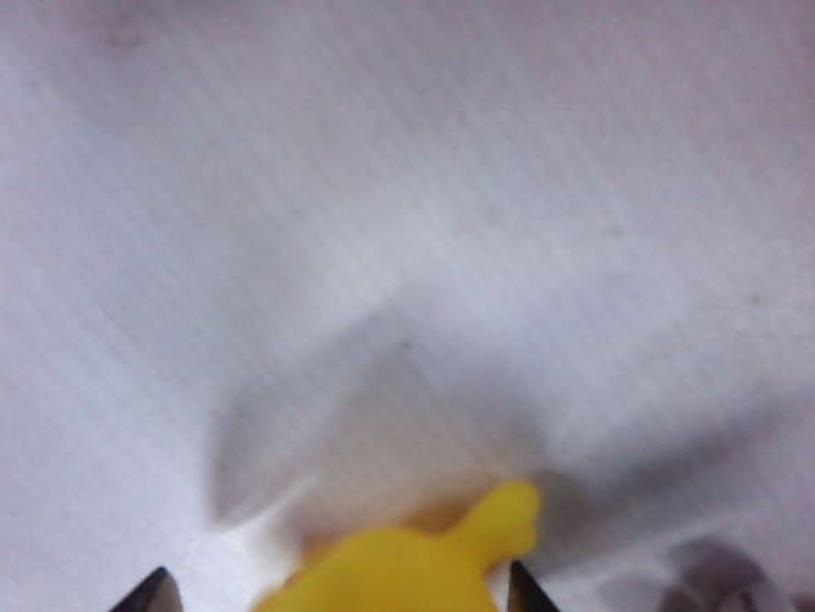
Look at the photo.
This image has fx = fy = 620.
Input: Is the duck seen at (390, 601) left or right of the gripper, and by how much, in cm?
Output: Right: 0.7cm.
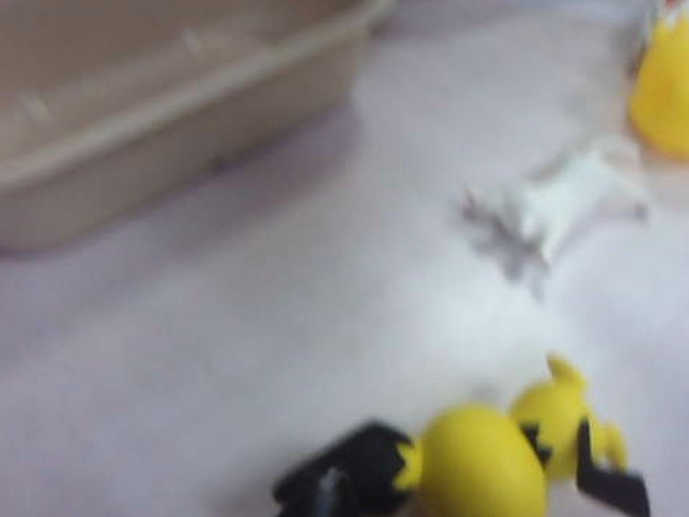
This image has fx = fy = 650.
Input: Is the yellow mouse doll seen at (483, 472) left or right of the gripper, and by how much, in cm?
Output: Right: 2.7cm.
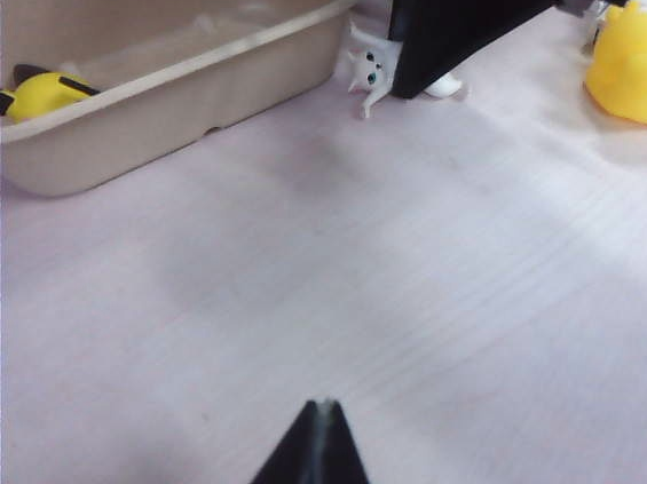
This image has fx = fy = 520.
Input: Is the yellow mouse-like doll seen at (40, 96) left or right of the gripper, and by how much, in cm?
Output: Left: 11.9cm.
